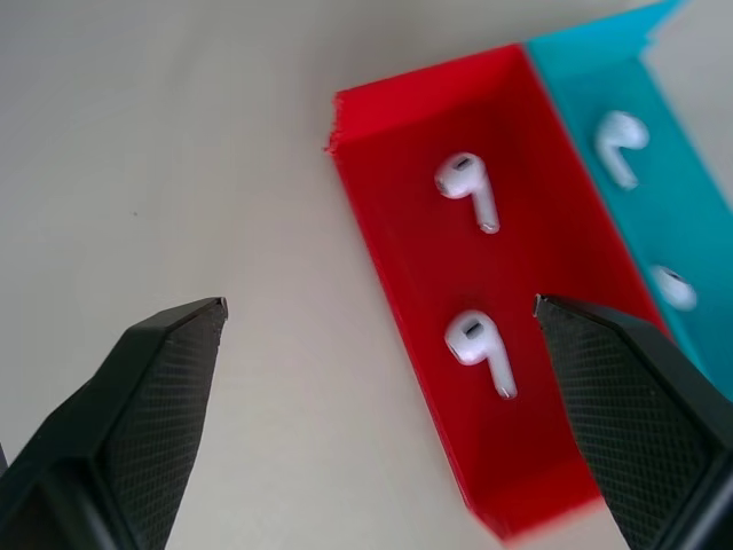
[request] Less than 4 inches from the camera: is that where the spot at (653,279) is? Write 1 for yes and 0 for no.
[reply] 0
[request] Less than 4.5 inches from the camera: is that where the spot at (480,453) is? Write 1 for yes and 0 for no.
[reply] 0
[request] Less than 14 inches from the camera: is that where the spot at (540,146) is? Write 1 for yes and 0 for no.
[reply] 1
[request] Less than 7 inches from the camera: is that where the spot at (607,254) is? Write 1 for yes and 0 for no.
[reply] 0
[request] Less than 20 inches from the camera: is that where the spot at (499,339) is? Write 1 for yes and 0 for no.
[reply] 1
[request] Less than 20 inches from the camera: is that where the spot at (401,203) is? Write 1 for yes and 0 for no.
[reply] 1
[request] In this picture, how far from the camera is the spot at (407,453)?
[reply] approximately 8.6 inches
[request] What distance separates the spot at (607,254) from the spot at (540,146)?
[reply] approximately 2.7 inches
